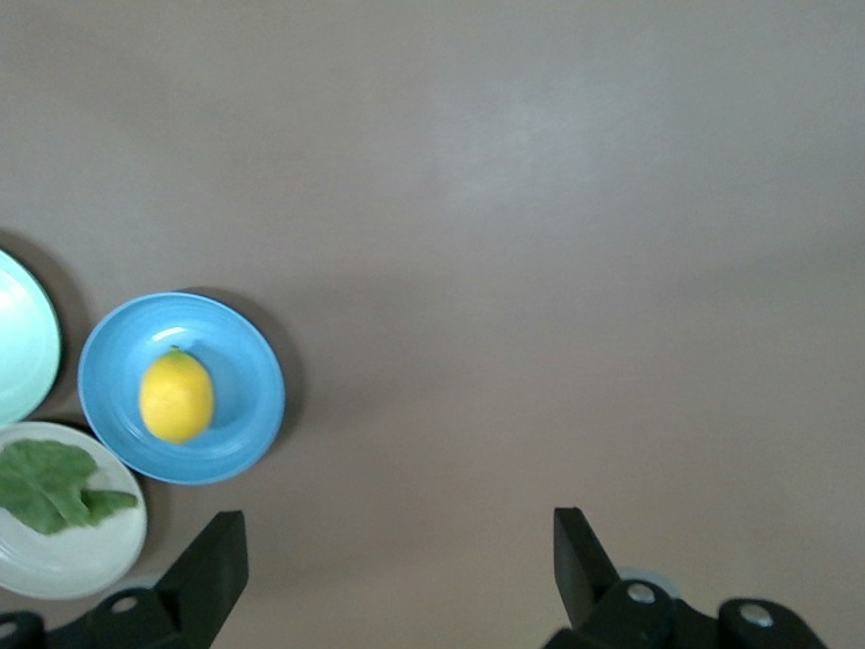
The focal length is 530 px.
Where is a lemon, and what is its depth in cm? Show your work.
Position in the image: (176, 395)
Endpoints: (176, 348), (176, 442)
Size in pixels = 442 - 348 = 94 px
Physical size ~ 8.9 cm
Depth = focal length * physical size / size in pixels = 530 * 8.9 / 94 = 50.2 cm
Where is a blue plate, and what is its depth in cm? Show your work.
Position in the image: (157, 323)
Endpoints: (79, 388), (283, 388)
Size in pixels = 283 - 79 = 204 px
Physical size ~ 19.3 cm
Depth = focal length * physical size / size in pixels = 530 * 19.3 / 204 = 50.1 cm
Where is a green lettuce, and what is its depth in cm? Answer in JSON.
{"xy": [46, 494], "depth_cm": 52.5}
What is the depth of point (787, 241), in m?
0.53
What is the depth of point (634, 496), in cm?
58.3
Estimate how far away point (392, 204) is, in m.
0.51
